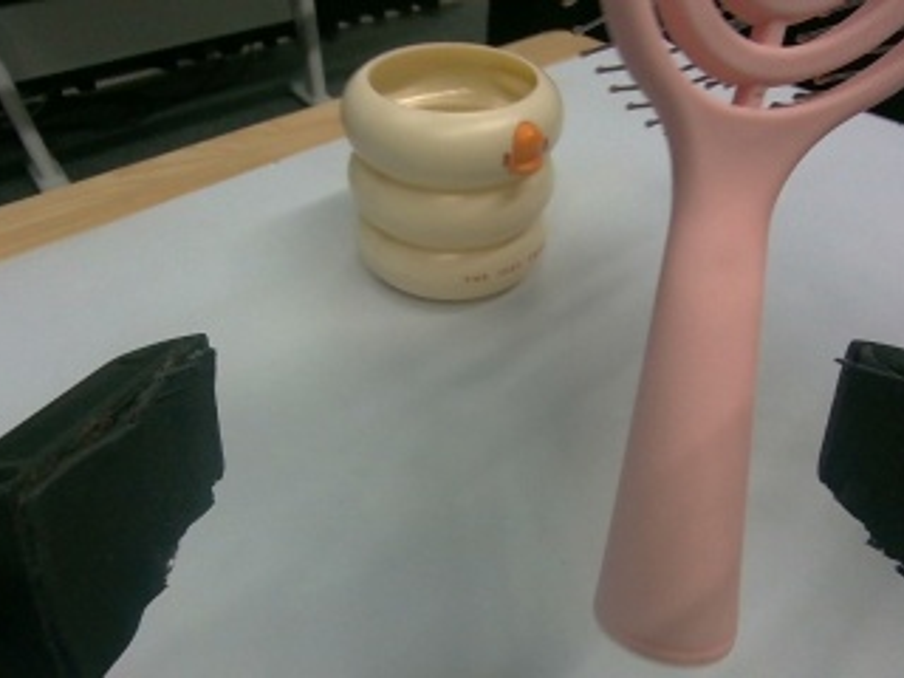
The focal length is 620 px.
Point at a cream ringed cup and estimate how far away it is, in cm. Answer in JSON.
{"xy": [453, 170], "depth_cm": 25.9}
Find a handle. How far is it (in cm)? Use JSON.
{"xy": [699, 425], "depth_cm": 11.9}
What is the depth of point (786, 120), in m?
0.114
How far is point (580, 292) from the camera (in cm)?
32.4
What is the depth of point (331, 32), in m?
2.093
